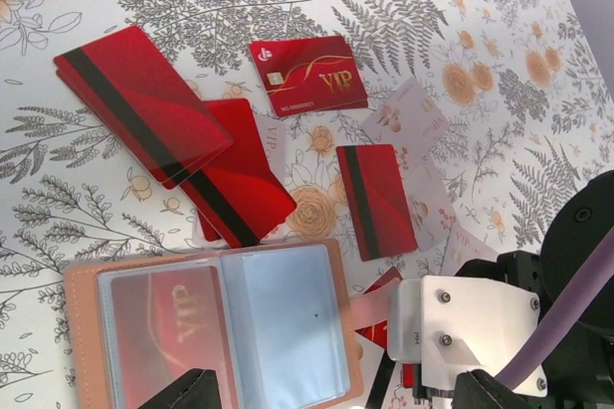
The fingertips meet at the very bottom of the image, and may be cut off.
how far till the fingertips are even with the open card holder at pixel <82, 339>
~0.091 m.
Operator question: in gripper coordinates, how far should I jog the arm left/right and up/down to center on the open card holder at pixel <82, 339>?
0.122 m left, 0.059 m down.
